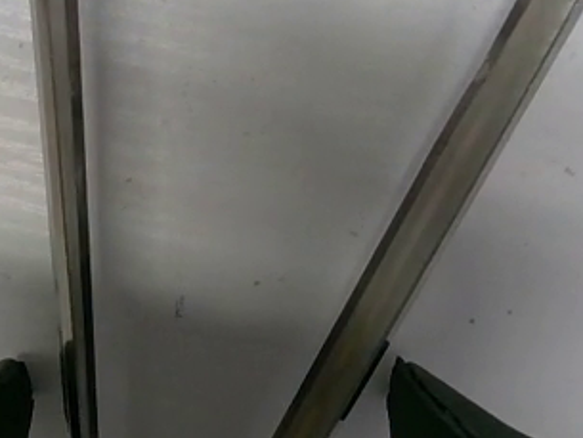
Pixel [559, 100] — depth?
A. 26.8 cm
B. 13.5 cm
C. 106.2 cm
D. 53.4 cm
B. 13.5 cm
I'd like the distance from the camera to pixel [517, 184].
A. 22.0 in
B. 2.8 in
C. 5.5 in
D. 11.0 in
C. 5.5 in
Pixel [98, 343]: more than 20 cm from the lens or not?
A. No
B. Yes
A. No
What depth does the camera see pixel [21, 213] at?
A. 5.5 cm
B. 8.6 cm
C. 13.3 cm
C. 13.3 cm
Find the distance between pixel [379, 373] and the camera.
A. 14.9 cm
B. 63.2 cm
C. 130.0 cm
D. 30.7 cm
A. 14.9 cm
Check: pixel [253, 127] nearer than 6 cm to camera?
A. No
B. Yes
A. No
